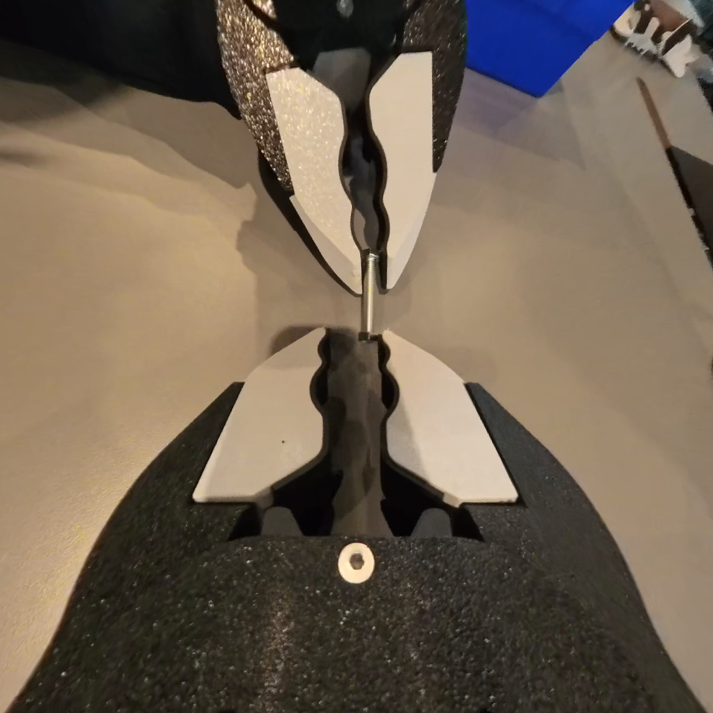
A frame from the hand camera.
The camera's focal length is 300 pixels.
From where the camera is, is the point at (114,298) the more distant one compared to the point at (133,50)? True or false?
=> False
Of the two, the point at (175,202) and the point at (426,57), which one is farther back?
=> Checking the point at (175,202) against the point at (426,57), the farther from the camera turns out to be the point at (175,202).
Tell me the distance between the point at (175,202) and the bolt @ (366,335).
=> As the crow flies, the point at (175,202) to the bolt @ (366,335) is 11.8 centimetres.
